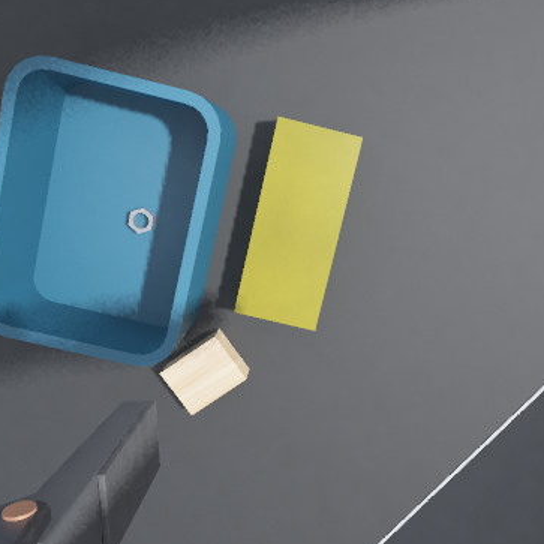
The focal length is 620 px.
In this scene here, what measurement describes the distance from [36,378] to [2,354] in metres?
0.024

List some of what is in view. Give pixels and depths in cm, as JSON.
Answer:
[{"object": "nut", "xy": [134, 221], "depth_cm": 35.8}, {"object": "block", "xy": [297, 224], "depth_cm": 33.2}, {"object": "bin", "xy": [84, 203], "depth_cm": 36.2}]

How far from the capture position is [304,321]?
0.341 meters

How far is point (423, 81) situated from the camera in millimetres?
340

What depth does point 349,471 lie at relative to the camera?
0.383 meters

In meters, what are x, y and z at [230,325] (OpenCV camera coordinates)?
(-0.024, 0.032, 0.372)

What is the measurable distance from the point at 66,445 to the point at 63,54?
22.9cm

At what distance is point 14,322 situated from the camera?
32.6cm

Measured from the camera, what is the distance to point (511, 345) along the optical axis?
362 millimetres

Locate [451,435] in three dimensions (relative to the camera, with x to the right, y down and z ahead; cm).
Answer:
(11.1, 10.0, 37.4)

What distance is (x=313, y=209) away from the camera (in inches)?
12.98

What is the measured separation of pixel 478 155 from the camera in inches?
13.56

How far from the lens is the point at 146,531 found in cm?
39.9
